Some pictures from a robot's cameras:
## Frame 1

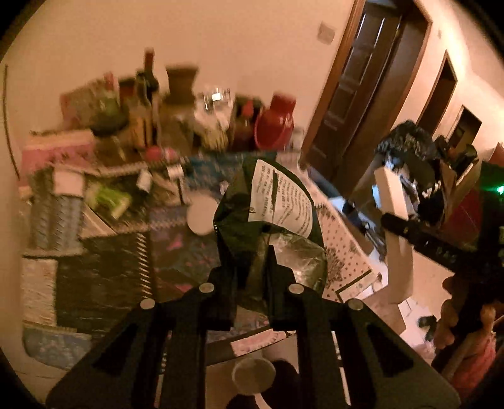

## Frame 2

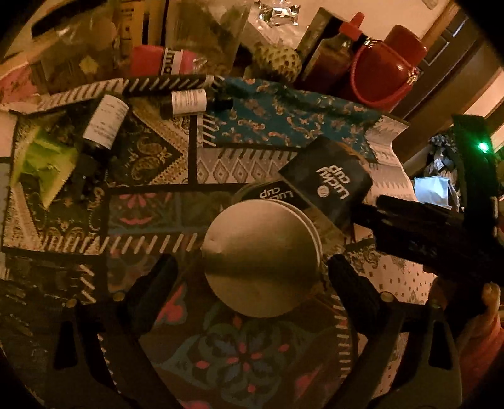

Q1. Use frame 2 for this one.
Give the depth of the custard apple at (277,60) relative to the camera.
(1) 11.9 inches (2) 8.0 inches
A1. (2)

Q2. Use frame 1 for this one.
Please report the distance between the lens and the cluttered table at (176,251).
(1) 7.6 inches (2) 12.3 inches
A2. (2)

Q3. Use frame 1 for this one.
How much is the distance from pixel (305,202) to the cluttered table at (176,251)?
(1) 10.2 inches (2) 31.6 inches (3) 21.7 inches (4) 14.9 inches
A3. (1)

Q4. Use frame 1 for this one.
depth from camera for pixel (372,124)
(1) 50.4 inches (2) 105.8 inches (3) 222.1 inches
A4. (1)

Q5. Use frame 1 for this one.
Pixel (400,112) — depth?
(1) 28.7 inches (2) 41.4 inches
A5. (2)

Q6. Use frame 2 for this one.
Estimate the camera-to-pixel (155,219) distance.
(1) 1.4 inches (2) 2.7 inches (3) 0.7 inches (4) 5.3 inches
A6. (4)

